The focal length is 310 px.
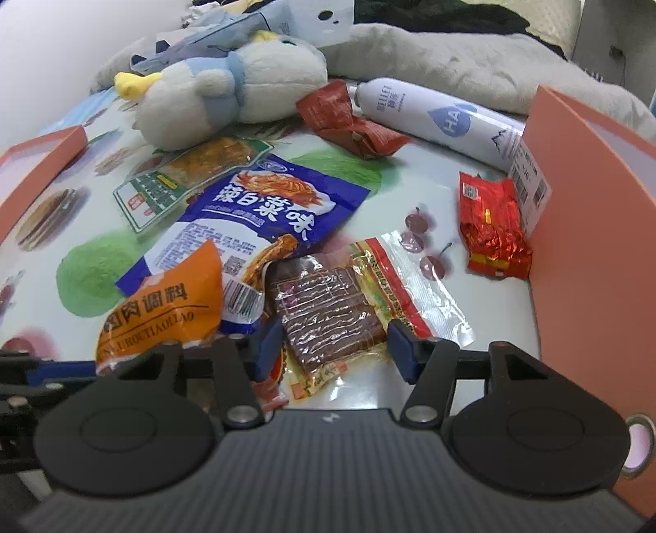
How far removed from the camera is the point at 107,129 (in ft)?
1.153

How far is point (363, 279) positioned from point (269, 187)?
104 mm

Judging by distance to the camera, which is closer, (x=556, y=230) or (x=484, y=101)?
(x=556, y=230)

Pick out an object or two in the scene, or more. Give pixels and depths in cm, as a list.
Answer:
- white spray bottle [443,119]: 28.2 cm
- brown dried-tofu packet [328,320]: 16.5 cm
- green packet [192,173]: 25.4 cm
- orange box [595,246]: 11.7 cm
- bright red foil packet [491,229]: 20.4 cm
- blue snack bag [262,217]: 20.1 cm

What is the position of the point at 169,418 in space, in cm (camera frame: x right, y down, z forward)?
(-3.4, 3.4, 4.9)

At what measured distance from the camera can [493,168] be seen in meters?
0.291

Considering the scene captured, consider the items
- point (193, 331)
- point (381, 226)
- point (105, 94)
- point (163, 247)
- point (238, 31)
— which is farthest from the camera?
point (105, 94)

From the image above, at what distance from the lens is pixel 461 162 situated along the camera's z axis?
296 millimetres

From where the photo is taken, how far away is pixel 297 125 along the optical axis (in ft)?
1.083

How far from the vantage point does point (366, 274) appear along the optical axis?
0.633 ft

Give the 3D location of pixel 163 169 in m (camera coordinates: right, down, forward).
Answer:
(-0.173, -0.085, 0.268)

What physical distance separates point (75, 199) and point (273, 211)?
0.244 m

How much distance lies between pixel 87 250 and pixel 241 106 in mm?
210

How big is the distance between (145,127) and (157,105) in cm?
3.1

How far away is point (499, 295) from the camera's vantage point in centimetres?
18.8

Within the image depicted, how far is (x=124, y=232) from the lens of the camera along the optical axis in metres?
0.210

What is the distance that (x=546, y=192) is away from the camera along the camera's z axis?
18.1 cm

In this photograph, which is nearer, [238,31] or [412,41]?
[238,31]
